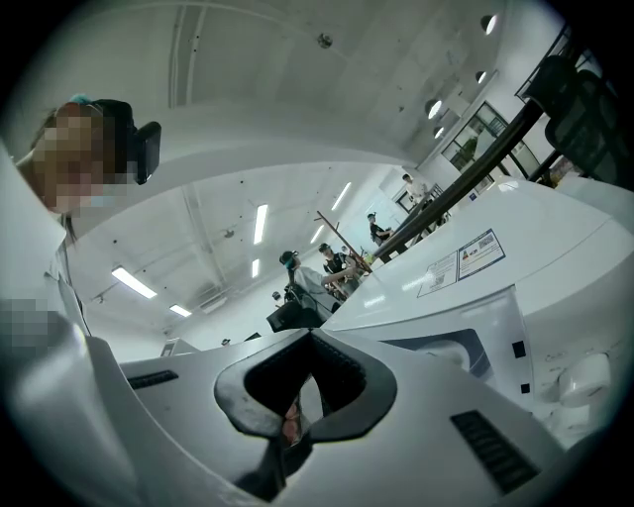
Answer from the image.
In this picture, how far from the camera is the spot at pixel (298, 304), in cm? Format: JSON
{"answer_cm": 122.0}

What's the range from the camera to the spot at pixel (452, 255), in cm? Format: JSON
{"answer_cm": 14.6}

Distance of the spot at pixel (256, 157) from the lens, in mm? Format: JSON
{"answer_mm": 1084}

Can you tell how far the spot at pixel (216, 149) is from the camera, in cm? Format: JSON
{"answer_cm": 81.3}

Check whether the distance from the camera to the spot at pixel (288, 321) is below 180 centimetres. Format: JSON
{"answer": true}

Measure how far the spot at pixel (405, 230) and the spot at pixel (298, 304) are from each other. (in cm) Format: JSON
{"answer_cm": 97.6}

